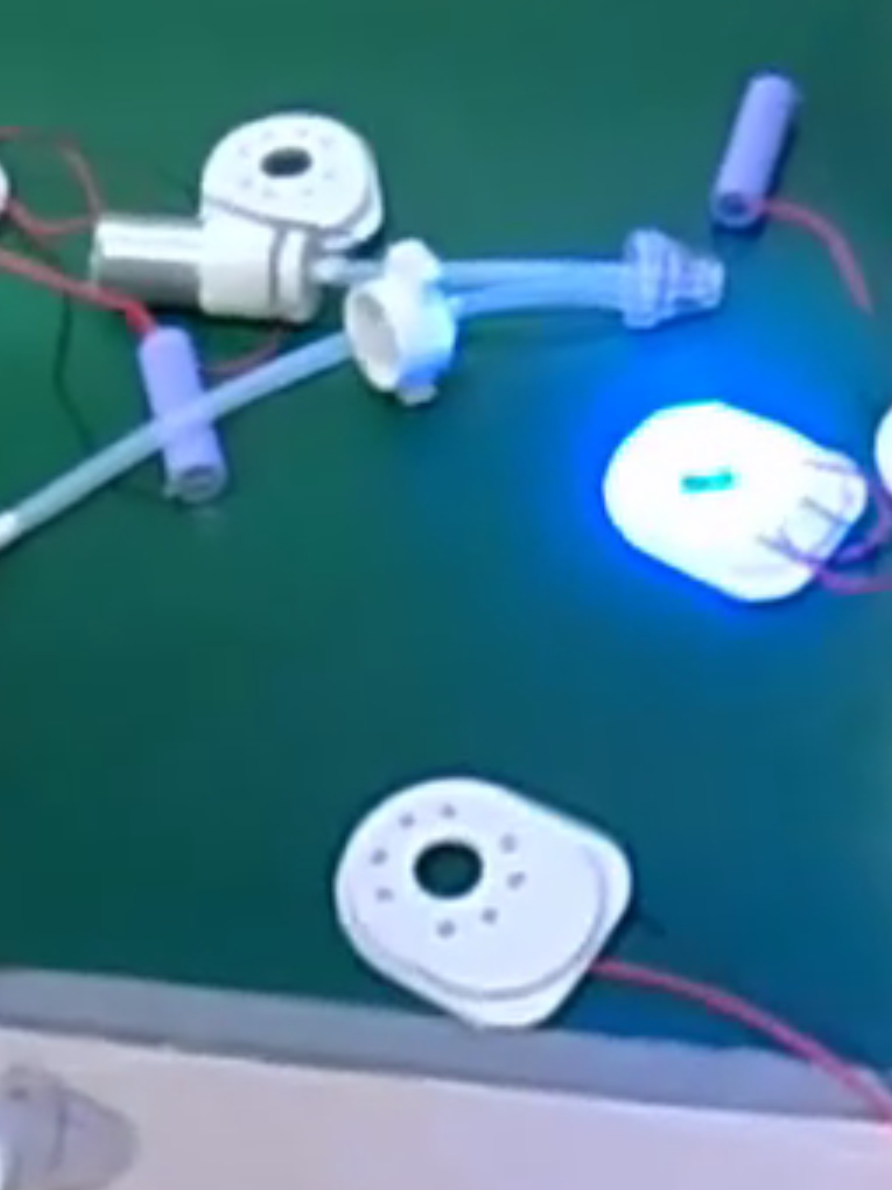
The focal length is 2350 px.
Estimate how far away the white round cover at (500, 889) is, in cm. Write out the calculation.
Endpoints: (350, 835), (598, 959)
Physical size ≈ 5.7 cm
Size in pixels = √((598 - 350)² + (959 - 835)²) = 277 px
Distance = focal length × physical size / size in pixels = 2350 × 5.7 / 277 = 48.4 cm
